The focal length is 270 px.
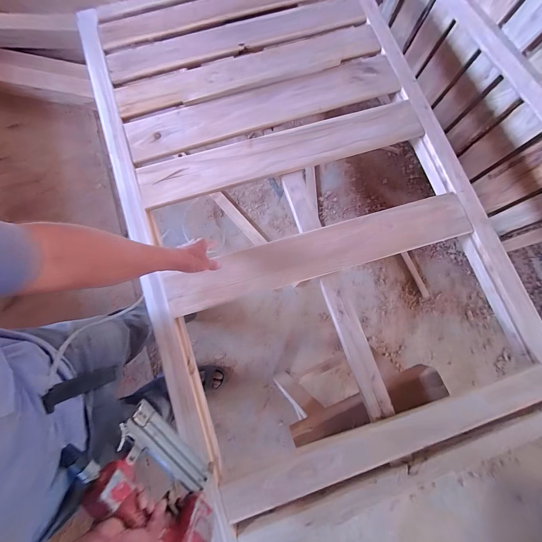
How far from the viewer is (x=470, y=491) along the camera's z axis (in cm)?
119.5

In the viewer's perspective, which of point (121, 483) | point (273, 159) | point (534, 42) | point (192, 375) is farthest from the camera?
point (534, 42)

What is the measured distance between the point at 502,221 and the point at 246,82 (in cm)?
123.1

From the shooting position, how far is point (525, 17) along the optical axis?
2.930ft

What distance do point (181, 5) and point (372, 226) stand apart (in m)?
0.993

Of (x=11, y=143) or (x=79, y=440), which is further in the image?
(x=11, y=143)

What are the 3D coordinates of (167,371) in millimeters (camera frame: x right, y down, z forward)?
(-267, 257, 685)

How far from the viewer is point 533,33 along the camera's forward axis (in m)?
0.894

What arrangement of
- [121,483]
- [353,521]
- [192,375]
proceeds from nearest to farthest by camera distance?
[121,483] → [192,375] → [353,521]

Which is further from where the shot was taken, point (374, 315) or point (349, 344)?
point (374, 315)

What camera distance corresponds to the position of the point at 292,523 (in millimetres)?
636

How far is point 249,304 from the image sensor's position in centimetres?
125.2

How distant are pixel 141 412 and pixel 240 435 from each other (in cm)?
78.1

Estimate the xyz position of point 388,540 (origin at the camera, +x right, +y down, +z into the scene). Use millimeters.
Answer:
(457, 1054, 1099)

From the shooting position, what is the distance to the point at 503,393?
703 mm

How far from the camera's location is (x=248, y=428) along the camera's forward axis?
1188mm

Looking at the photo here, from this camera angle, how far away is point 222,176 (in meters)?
0.775

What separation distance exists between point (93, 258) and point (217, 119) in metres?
0.639

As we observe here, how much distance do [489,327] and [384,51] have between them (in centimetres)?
124.1

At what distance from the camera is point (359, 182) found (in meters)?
1.423

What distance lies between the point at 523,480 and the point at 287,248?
1422 millimetres

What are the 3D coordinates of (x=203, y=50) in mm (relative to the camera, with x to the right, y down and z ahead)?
(-227, -743, 872)
